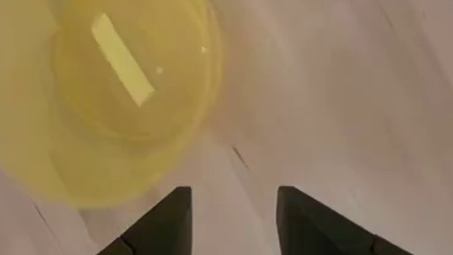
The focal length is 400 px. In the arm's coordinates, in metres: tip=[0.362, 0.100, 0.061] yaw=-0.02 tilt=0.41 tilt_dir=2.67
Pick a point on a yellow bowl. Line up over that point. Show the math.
Yellow bowl: pixel (86, 42)
Spot straight below the gripper: (285, 149)
Offset right in the image ≈ -0.098 m
Offset up in the image ≈ 0.046 m
Image right, in the arm's axes = (cos(yaw), sin(yaw)) = (cos(-0.02), sin(-0.02)) = (1.000, -0.020)
Image up, in the arm's axes = (-sin(yaw), cos(yaw)) = (0.020, 1.000)
Move = offset right · image right + offset up · image up = -0.098 · (1.000, -0.020) + 0.046 · (0.020, 1.000) = (-0.097, 0.048) m
Target = tip + move = (0.362, 0.100) + (-0.097, 0.048) = (0.265, 0.148) m
Distance to move = √((-0.097)² + 0.048²) = 0.108 m
Lined up to begin with (within 0.02 m)? 0.108 ≥ 0.02, so no
